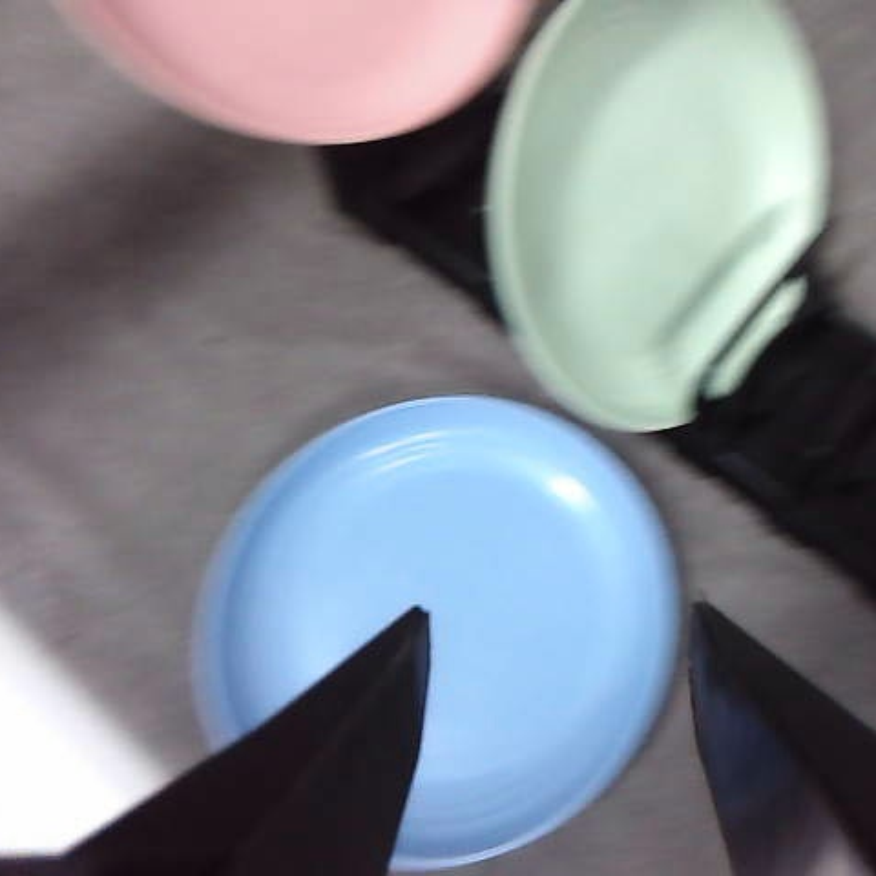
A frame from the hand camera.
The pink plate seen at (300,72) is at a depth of 30.9 centimetres.
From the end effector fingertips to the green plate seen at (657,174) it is 30.9 centimetres.
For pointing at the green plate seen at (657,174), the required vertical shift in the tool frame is up.
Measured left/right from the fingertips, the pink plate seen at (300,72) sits 9.6 centimetres left.
